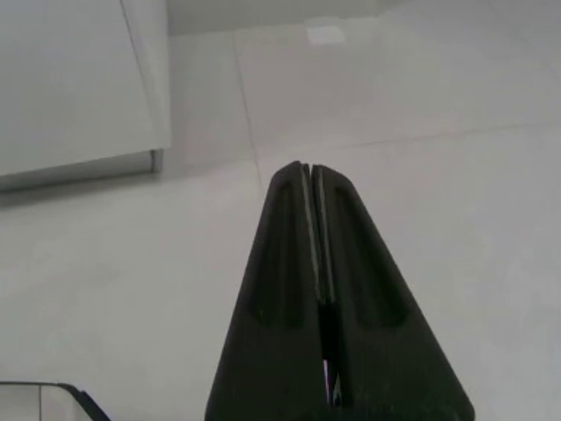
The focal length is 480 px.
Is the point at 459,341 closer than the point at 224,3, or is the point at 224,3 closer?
the point at 459,341

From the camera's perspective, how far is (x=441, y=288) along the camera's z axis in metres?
0.85

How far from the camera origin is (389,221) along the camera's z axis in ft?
3.08

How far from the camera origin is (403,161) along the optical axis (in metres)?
1.03

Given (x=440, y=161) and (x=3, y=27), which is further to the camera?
(x=440, y=161)

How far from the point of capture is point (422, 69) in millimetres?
1225

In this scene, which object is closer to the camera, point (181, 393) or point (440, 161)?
point (181, 393)

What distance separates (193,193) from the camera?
961mm

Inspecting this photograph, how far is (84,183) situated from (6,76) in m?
0.29

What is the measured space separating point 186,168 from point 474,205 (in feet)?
1.93

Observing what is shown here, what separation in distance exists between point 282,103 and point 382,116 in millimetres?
237

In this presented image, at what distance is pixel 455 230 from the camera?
0.93 m

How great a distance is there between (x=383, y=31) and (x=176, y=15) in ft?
1.91

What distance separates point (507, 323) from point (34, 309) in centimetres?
78.9

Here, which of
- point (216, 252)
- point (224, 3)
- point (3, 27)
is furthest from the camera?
point (224, 3)

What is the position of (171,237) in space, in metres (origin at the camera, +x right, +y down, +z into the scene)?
(-0.202, 0.051, 0.895)

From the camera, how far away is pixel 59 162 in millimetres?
878

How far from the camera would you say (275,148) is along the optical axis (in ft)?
3.48

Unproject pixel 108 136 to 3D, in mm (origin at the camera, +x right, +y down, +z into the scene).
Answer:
(-305, -131, 848)

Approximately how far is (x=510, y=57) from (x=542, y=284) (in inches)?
26.70

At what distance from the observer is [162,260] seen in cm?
86.3

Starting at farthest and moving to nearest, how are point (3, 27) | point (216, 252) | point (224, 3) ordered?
point (224, 3) > point (216, 252) > point (3, 27)

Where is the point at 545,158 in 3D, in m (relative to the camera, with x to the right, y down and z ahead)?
(0.572, -0.112, 1.037)
